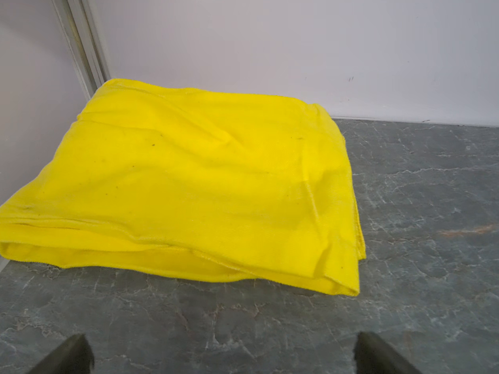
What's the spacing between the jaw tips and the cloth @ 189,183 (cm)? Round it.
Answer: 19 centimeters.
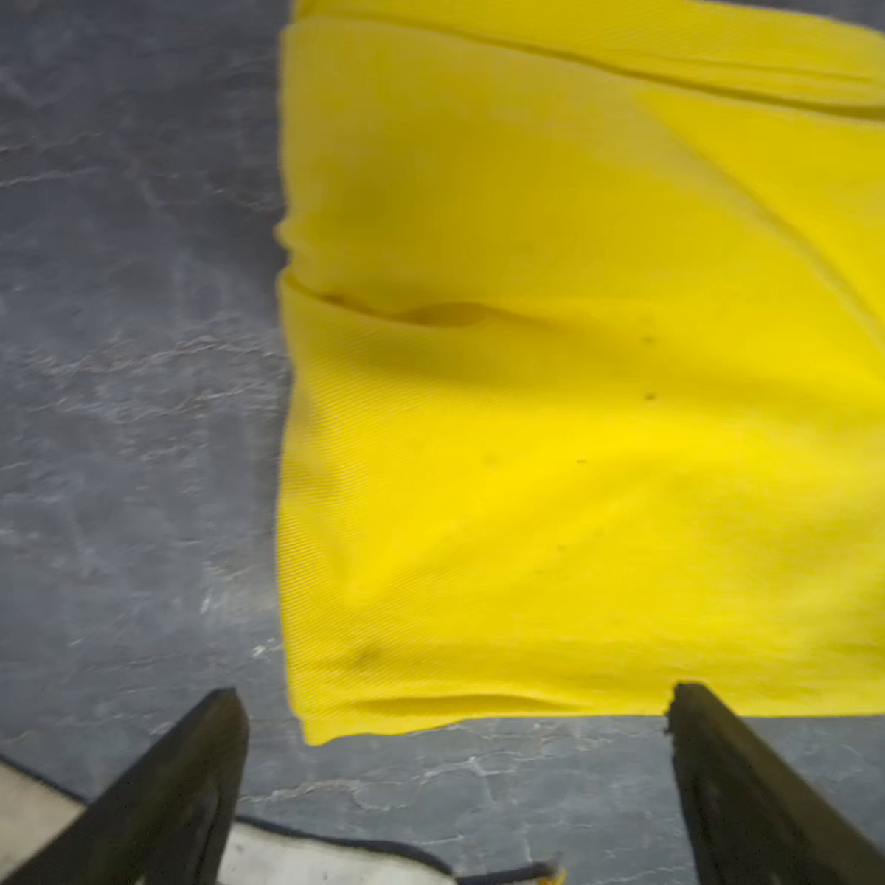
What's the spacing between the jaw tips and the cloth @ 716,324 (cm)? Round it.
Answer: 15 centimeters.
